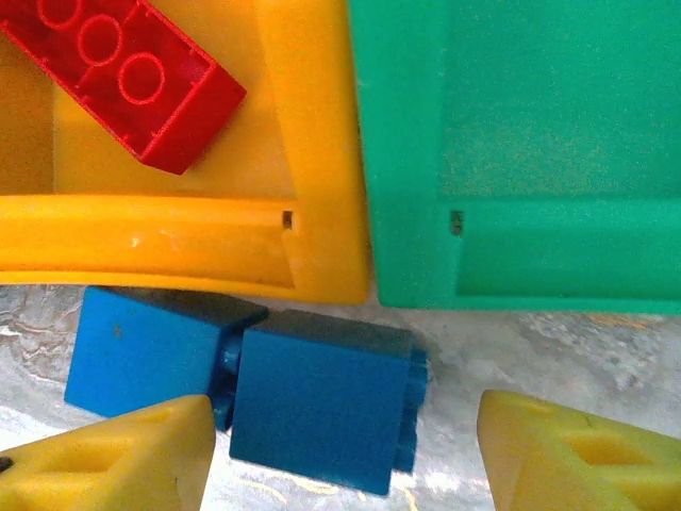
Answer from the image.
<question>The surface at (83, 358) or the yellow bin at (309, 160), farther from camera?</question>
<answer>the surface at (83, 358)</answer>
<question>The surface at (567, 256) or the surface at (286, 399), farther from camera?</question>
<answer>the surface at (286, 399)</answer>
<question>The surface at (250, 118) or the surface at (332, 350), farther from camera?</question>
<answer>the surface at (250, 118)</answer>
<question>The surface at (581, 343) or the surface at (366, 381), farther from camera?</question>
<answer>the surface at (581, 343)</answer>
